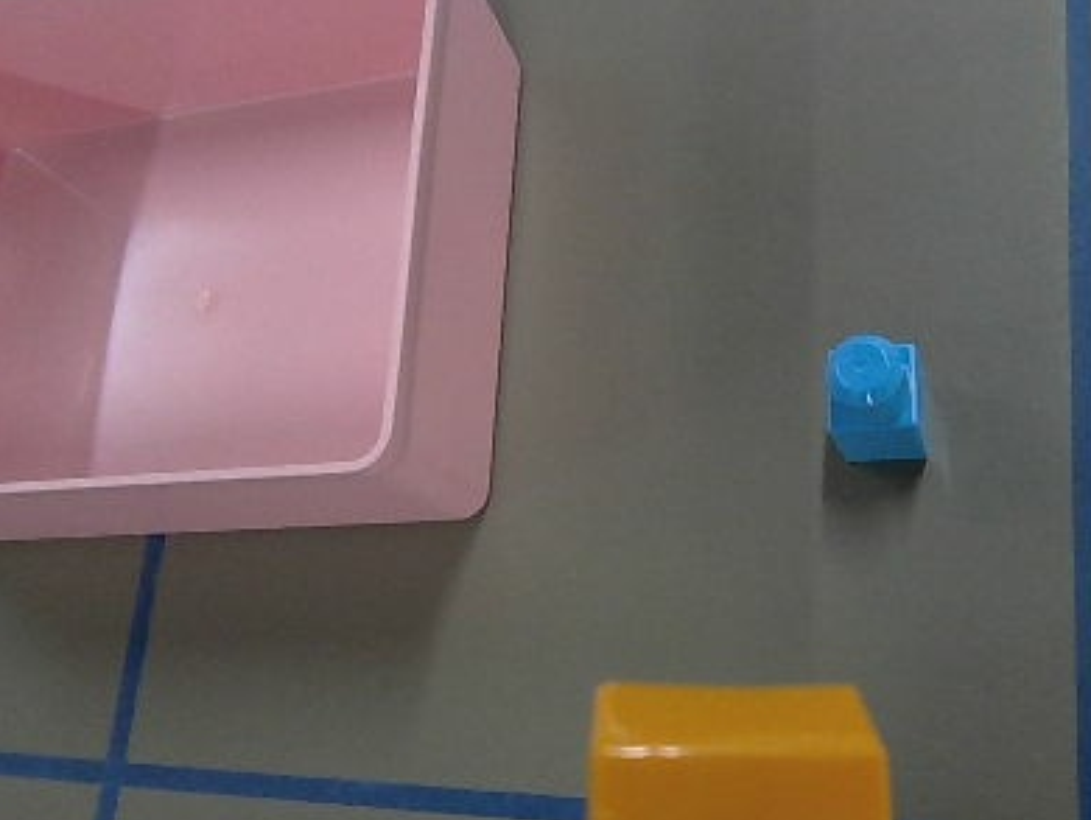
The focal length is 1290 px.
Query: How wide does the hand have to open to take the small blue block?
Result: Roughly 1.3 inches.
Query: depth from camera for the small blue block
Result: 17.2 inches.
